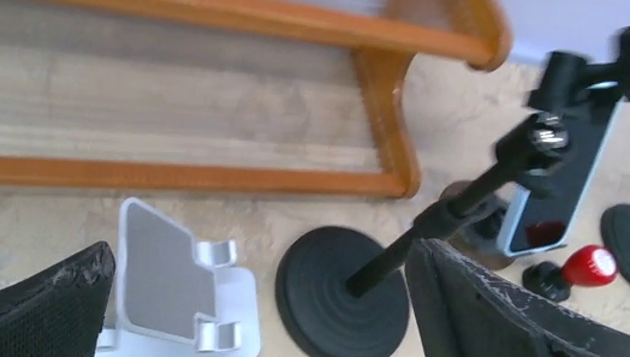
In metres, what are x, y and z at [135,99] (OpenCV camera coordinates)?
(-0.146, -0.064, 0.413)

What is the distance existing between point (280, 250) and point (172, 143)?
0.121 meters

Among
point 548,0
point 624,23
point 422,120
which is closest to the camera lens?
point 422,120

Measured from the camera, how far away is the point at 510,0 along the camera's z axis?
615 mm

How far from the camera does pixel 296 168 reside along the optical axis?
0.449 m

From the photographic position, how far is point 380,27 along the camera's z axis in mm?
335

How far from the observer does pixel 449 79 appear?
23.88 inches

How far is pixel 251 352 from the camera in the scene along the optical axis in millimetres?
357

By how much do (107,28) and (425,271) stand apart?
388 millimetres

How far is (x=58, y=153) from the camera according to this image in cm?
36.5

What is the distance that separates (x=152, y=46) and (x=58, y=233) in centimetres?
18.6

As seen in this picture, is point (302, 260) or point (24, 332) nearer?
point (24, 332)

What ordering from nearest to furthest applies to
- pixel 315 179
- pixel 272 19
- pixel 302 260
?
pixel 272 19
pixel 302 260
pixel 315 179

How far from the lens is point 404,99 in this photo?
557mm

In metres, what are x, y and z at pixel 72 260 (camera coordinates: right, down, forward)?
(-0.059, 0.020, 0.124)

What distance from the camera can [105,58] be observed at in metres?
0.418

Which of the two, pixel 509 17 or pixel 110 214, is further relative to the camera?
pixel 509 17

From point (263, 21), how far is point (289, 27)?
0.017m

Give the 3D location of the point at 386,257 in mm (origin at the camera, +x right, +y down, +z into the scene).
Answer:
(47, 52, 346)

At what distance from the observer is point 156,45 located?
0.446 meters

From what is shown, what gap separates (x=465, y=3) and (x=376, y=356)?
0.905 feet

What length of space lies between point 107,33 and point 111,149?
114 millimetres

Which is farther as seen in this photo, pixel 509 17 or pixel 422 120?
pixel 509 17
